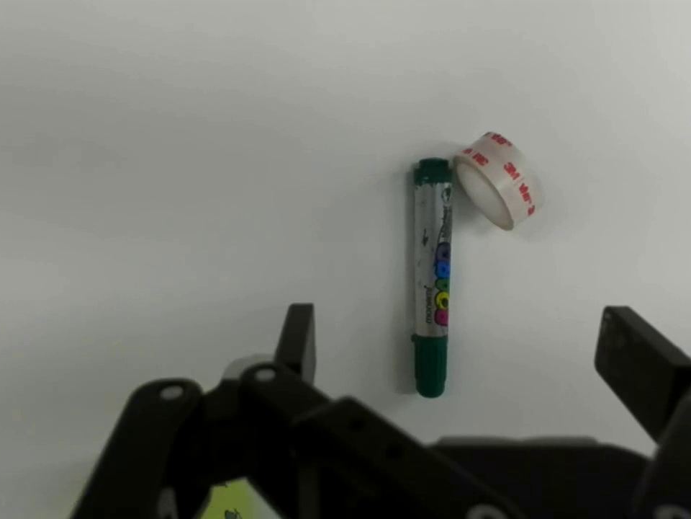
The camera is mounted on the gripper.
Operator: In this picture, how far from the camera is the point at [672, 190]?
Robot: It's 283 millimetres away.
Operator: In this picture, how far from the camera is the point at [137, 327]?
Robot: It's 259 millimetres away.
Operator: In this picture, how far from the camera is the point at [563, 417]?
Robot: It's 293 millimetres away.
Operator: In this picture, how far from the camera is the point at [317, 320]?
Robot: It's 270 millimetres away.
